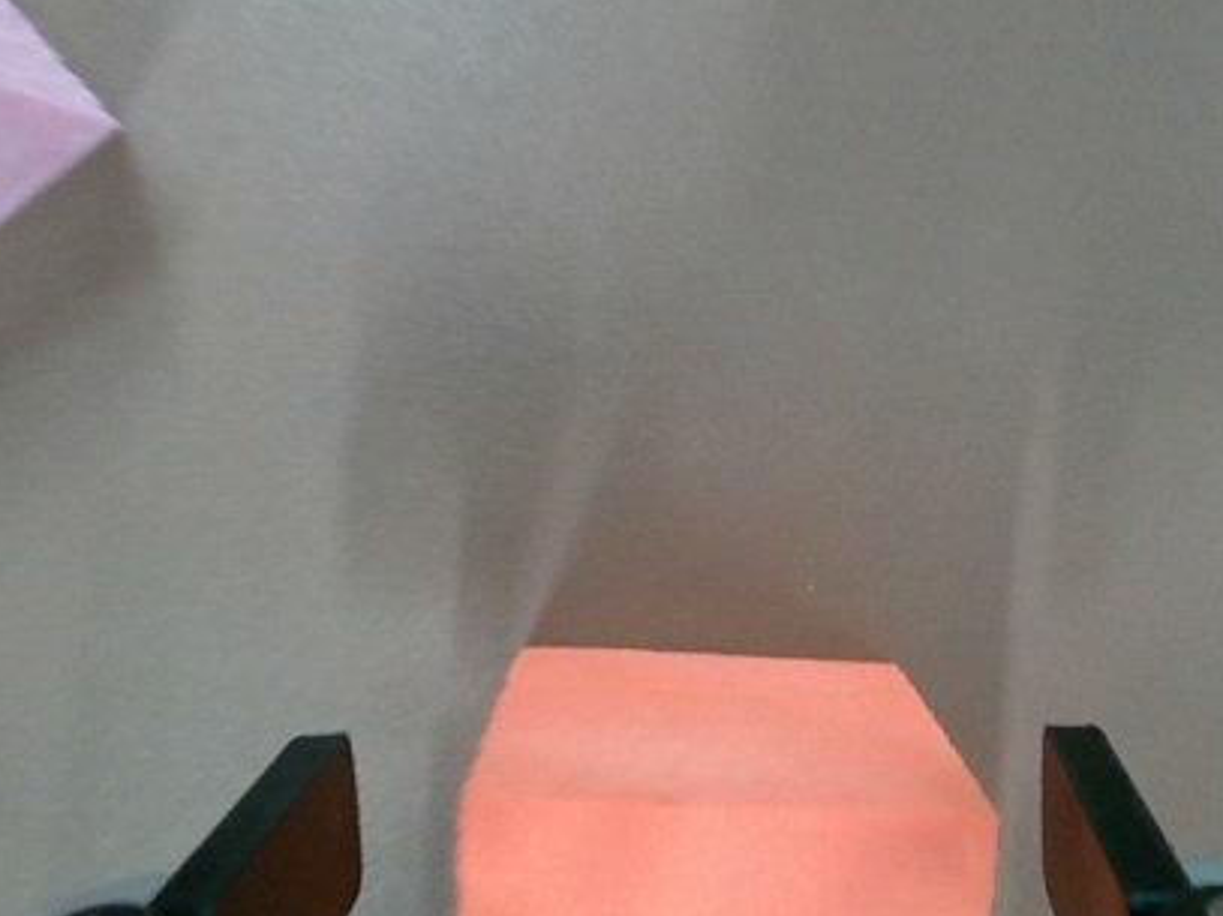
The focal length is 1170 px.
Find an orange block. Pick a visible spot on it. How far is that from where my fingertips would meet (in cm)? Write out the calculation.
Where the fingertips would meet: pixel (699, 749), depth ~ 16.4 cm
Orange block: pixel (725, 848), depth ~ 12.5 cm
Ahead = object depth - fingertip depth = 12.5 - 16.4 = -3.9 cm
Right of the fingertips ~ 0.5 cm
Down from the fingertips ~ -0.3 cm
Total distance = sqrt(ahead**2 + right**2 + down**2) = sqrt((-3.9)**2 + 0.5**2 + (-0.3)**2) = 3.9 cm
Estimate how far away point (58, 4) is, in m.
0.177
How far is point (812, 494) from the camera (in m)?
0.190
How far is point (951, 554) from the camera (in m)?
0.192
